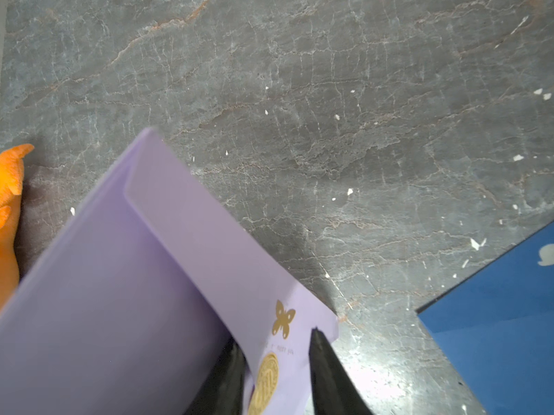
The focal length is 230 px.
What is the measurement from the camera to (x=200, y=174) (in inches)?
9.92

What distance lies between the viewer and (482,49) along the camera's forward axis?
0.662ft

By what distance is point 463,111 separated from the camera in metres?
0.20

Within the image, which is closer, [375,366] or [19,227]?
[375,366]

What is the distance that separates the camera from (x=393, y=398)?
0.669ft

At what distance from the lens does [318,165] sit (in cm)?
22.7

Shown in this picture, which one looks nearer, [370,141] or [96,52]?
[370,141]

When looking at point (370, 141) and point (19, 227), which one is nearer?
point (370, 141)

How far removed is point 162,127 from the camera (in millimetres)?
265

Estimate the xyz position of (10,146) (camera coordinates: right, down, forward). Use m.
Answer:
(-0.352, -0.076, 0.312)

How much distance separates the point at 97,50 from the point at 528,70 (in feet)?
1.47

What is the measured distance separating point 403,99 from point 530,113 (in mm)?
100

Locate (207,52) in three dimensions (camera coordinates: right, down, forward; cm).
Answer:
(-7.6, -15.9, 25.7)

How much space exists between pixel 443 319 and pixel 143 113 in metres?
0.36

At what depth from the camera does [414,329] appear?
203mm

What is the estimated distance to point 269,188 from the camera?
236mm

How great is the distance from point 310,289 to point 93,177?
280mm

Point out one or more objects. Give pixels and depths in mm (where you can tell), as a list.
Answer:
- round gold seal (265, 381)
- blue envelope (535, 305): 185 mm
